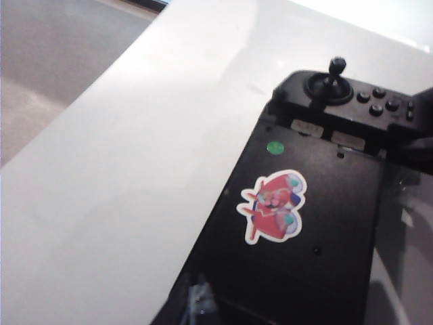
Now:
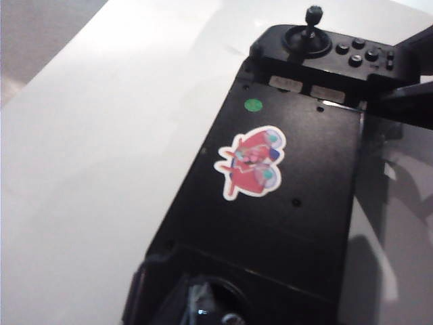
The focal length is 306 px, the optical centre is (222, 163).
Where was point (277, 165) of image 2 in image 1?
[298, 210]
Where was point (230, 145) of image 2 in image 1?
[252, 187]
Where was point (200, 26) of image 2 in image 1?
[225, 65]
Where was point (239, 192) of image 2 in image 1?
[260, 237]
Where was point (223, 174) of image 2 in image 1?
[245, 217]
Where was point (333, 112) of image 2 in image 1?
[354, 159]
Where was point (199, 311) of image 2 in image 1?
on the gripper
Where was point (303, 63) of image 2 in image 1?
[325, 110]
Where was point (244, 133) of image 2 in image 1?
[266, 176]
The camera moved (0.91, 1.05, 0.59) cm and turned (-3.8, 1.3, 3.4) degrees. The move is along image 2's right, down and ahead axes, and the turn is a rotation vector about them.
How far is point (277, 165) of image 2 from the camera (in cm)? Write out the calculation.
In image 1: (298, 210)
Lens distortion: small
Without the rotation = (298, 210) rotated by (3.8, -1.3, -3.4) degrees = (292, 185)
Parallax in y = 185 - 165 = 20 px
Pixels from centre = 185 - 163 = 22 px
Depth = (focal length × move down - pixels from centre × move ahead) / parallax = (306 × 1.05 - 22 × 0.59) / 20 = (321.3 - 12.98) / 20 = 308.32 / 20 = 15.4 cm
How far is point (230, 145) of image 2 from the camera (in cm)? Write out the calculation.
In image 1: (252, 187)
Lens distortion: small
Without the rotation = (252, 187) rotated by (3.8, -1.3, -3.4) degrees = (246, 165)
Parallax in y = 165 - 145 = 20 px
Pixels from centre = 165 - 163 = 2 px
Depth = (focal length × move down - pixels from centre × move ahead) / parallax = (306 × 1.05 - 2 × 0.59) / 20 = (321.3 - 1.18) / 20 = 320.12 / 20 = 16.0 cm
